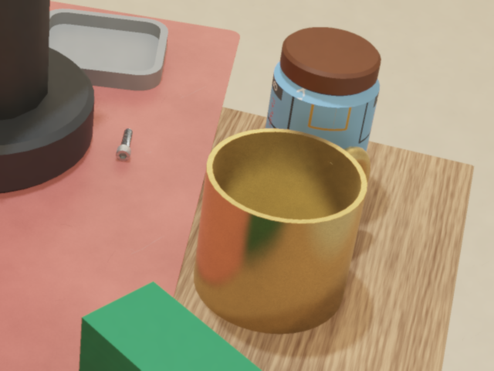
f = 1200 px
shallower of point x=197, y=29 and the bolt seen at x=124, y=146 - The bolt seen at x=124, y=146
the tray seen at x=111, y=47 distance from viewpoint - 34 inches
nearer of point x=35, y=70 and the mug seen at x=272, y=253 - The mug seen at x=272, y=253
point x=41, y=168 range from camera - 28 inches
